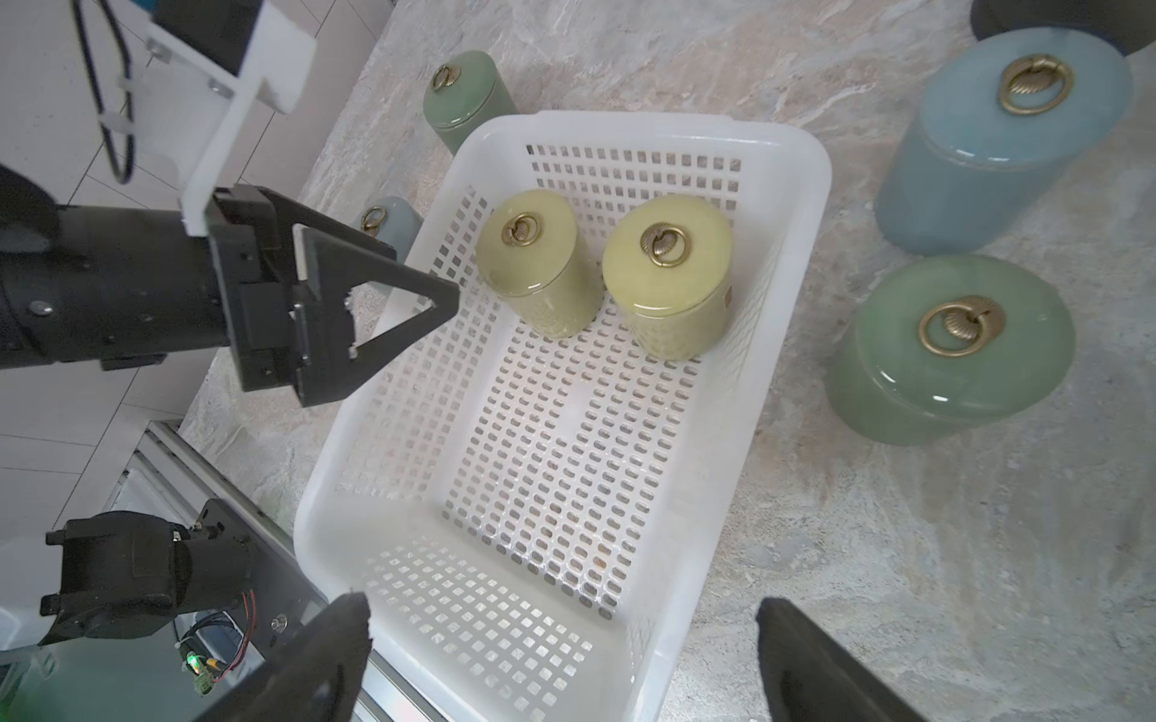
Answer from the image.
Input: Suppose the green canister at (957,347) is moved to where the yellow-green tea canister at (536,262) now sits. Which way does it go in the image, right or left? Return JSON.
Output: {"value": "left"}
Input: Swinging the camera left or right would put the green canister at (957,347) farther from the centre of view. Which is it? Return JSON.
Output: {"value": "left"}
Input: Suppose a radar at the camera lens pinged once. Would the echo off the green canister at (957,347) arrive after the echo off the yellow-green tea canister at (536,262)? Return JSON.
Output: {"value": "no"}
